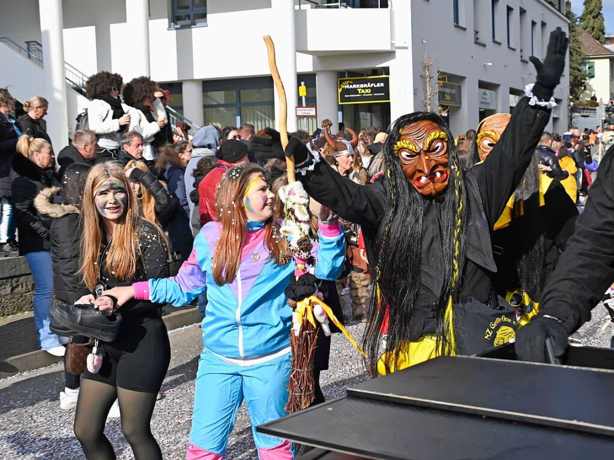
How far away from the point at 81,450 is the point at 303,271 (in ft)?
8.40

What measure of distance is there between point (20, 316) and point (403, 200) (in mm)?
6736

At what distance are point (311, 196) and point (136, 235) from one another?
1.35 metres

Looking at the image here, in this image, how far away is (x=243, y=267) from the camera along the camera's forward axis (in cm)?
379

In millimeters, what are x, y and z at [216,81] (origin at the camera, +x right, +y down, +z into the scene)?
(-2625, -4294, 22562)

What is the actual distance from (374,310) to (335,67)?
1848cm

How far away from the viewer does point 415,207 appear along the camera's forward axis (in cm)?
328

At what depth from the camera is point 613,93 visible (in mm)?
73562

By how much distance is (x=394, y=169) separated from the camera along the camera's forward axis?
3381 millimetres

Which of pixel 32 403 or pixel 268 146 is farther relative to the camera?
pixel 32 403

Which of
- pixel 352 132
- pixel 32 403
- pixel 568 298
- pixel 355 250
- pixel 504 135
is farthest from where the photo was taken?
pixel 352 132

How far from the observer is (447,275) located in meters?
3.20

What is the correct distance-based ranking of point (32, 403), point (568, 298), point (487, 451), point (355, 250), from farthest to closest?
point (355, 250)
point (32, 403)
point (568, 298)
point (487, 451)

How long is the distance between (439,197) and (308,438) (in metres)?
1.88

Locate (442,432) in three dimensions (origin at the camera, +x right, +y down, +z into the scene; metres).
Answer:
(0.27, 0.40, 1.55)

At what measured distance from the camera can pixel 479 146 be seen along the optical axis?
4457 millimetres

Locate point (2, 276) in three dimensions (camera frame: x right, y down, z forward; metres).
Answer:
(-3.36, 0.51, 8.59)

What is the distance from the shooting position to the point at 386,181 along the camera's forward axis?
342 centimetres

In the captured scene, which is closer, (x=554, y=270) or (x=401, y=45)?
(x=554, y=270)

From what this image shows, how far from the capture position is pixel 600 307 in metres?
9.78

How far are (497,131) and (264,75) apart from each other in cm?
1815

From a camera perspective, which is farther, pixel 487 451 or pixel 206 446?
pixel 206 446

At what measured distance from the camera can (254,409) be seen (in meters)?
3.64
